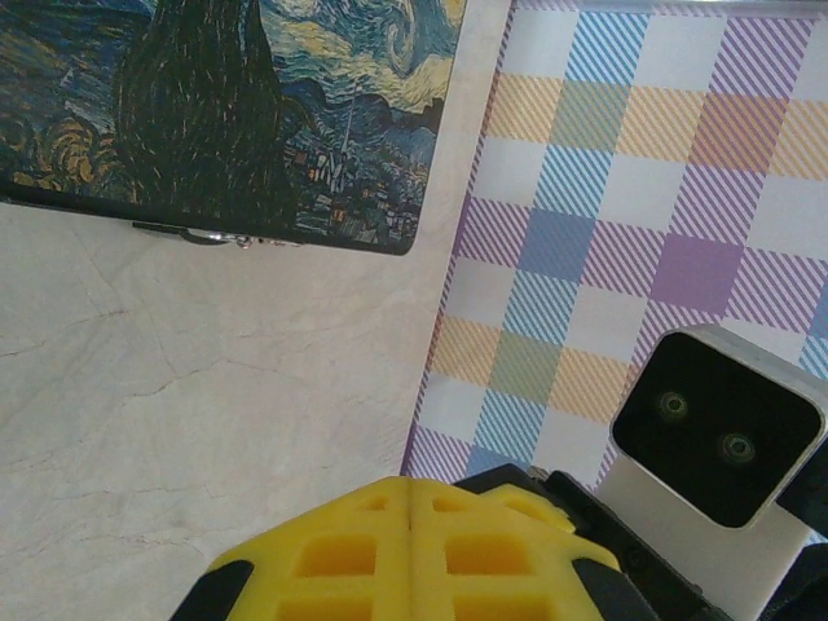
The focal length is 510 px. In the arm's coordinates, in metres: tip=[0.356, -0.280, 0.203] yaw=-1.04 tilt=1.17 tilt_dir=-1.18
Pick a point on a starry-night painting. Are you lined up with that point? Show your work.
Starry-night painting: at (280, 119)
Spot straight below the gripper: left of the picture
Error right in the picture: about 0.099 m
Error up in the picture: about 0.040 m
Picture right, in the arm's axes = (cos(yaw), sin(yaw)) = (cos(-1.04), sin(-1.04)) = (0.506, -0.862)
Picture up, in the arm's axes = (-sin(yaw), cos(yaw)) = (0.862, 0.506)
Move = error right * picture right + error up * picture up = 0.099 * (0.506, -0.862) + 0.040 * (0.862, 0.506) = (0.085, -0.065) m
Goal = tip + move = (0.356, -0.280) + (0.085, -0.065) = (0.441, -0.345) m
Length of the move = sqrt(0.085^2 + (-0.065)^2) = 0.107 m
Lined up (within 0.02 m)? 0.107 >= 0.02, so no
